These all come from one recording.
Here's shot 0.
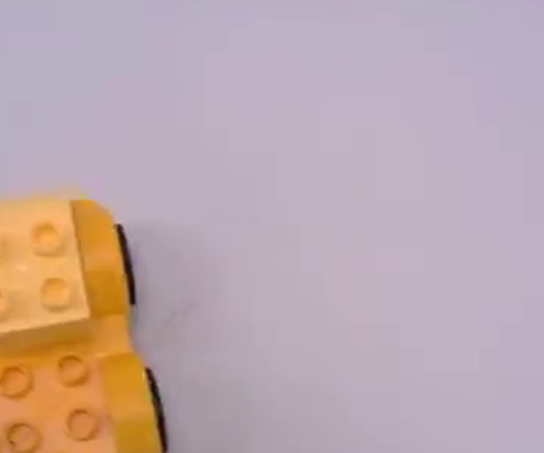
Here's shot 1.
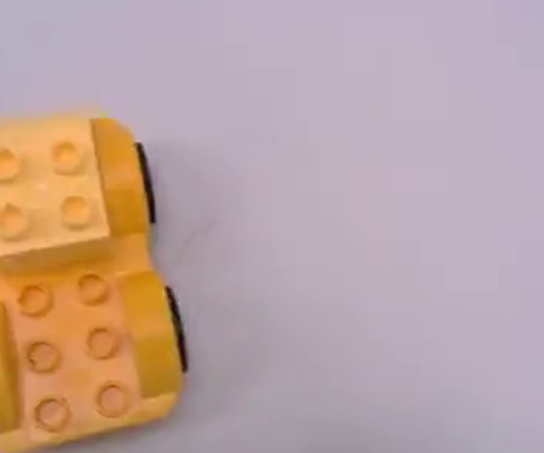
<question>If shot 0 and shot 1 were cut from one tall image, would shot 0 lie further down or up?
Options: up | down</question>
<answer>up</answer>
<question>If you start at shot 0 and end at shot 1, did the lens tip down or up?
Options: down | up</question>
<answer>down</answer>
